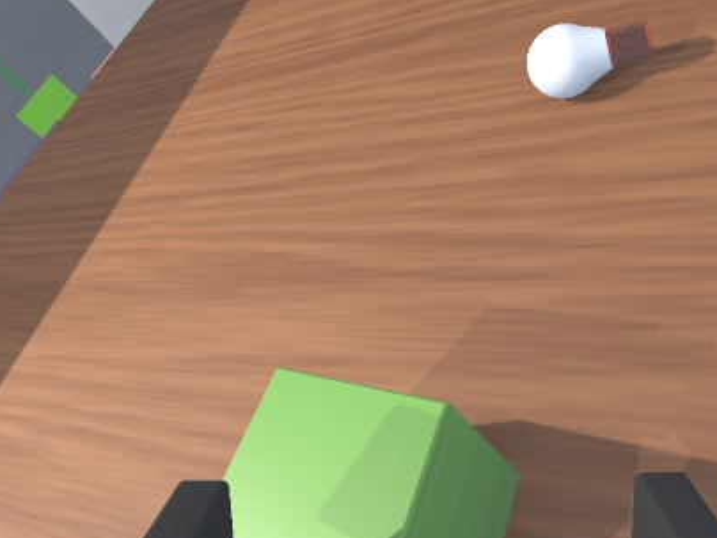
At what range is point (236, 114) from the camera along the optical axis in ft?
0.956

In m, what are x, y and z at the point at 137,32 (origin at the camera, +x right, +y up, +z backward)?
(-0.151, 0.163, -0.430)

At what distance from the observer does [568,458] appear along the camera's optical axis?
130 millimetres

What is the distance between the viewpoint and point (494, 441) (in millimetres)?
141

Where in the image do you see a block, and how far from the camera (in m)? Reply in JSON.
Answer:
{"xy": [364, 519], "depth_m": 0.102}

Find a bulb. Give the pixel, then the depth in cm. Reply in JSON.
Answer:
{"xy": [581, 55], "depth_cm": 17.2}

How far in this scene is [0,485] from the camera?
0.725 feet

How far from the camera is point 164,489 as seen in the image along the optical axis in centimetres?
18.4

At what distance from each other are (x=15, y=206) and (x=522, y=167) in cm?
29.0

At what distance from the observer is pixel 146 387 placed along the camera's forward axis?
0.696ft

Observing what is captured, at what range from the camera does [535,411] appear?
0.458 ft

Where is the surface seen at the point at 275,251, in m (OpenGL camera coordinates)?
(-0.028, 0.007, -0.219)

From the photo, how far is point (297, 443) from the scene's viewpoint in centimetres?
11.7
